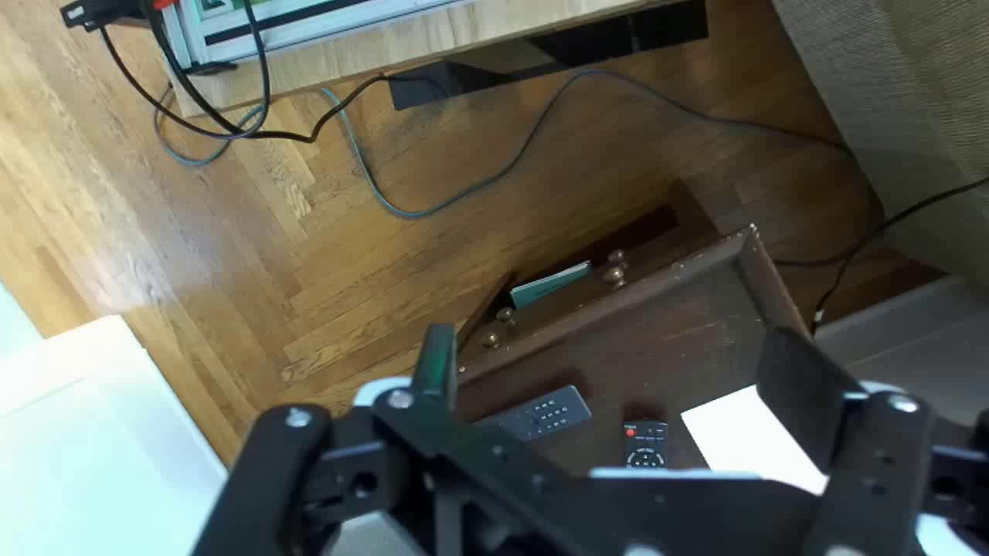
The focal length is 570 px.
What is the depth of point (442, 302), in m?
1.42
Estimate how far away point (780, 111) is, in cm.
110.6
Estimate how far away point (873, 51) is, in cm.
78.2
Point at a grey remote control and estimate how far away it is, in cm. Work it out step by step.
Location: (554, 411)
Opposite edges: (526, 402), (540, 436)
Size in the image = √((540 − 526)² + (436 − 402)²) = 37 px
True size ≈ 4.4 cm
Distance = focal length × true size ÷ size in the image = 570 × 4.4 ÷ 37 = 67.8 cm
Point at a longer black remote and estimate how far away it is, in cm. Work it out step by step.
Location: (644, 433)
Opposite edges: (625, 444), (664, 444)
Size in the image = 664 − 625 = 39 px
True size ≈ 4.3 cm
Distance = focal length × true size ÷ size in the image = 570 × 4.3 ÷ 39 = 62.8 cm
